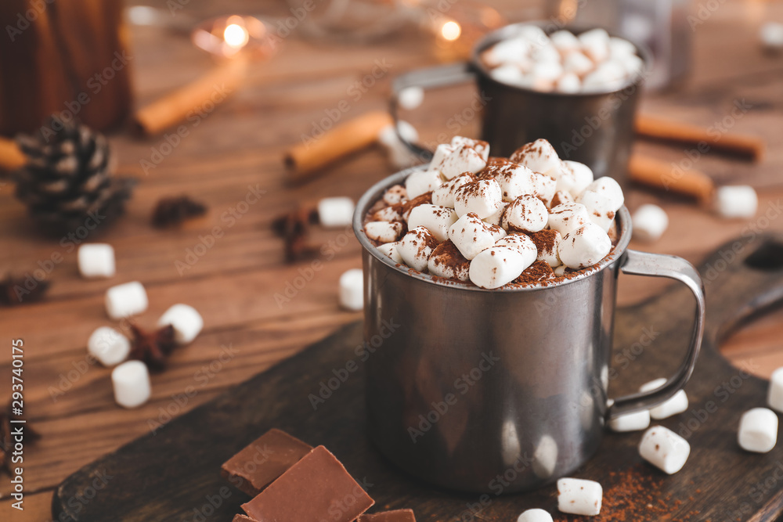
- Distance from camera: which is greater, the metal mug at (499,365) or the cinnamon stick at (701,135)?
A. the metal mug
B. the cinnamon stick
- B
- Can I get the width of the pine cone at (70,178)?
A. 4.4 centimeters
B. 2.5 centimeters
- A
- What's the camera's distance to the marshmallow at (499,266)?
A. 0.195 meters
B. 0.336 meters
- B
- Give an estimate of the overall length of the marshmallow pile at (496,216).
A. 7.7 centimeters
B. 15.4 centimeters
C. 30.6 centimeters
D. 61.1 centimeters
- A
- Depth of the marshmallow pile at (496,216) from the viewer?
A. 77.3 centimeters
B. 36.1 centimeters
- B
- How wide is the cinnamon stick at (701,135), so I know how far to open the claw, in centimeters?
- 1.1 centimeters
